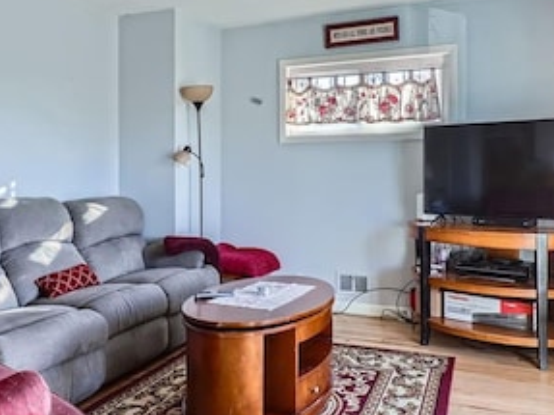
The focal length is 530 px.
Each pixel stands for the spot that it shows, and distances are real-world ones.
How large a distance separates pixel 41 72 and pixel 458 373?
3314 mm

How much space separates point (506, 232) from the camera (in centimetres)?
329

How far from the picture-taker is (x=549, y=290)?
330 centimetres

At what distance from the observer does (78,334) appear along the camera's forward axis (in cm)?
251

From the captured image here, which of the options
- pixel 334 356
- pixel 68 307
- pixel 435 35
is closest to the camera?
pixel 68 307

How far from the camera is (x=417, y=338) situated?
378cm

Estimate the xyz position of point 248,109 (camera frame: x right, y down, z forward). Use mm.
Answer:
(-268, -883, 4634)

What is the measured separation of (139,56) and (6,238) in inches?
76.3

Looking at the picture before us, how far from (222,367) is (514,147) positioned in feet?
8.02

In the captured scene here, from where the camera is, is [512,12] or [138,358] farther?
[512,12]

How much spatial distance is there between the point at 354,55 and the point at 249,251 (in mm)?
1796

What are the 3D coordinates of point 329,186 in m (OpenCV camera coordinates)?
(0.42, -0.19, 4.41)

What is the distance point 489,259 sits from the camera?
3.68m

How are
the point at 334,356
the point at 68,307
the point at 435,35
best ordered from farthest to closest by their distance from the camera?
the point at 435,35 > the point at 334,356 > the point at 68,307

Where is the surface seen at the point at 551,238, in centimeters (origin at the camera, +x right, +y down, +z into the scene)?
(158, 17, 322)

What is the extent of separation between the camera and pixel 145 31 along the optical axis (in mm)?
4215

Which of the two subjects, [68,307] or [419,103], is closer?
[68,307]

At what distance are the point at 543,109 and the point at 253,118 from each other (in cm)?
223

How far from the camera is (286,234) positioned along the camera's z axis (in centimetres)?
458

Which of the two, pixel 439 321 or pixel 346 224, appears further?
pixel 346 224

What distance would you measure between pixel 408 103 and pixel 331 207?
40.6 inches

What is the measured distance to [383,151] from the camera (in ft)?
13.9

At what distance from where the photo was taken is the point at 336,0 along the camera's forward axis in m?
3.92
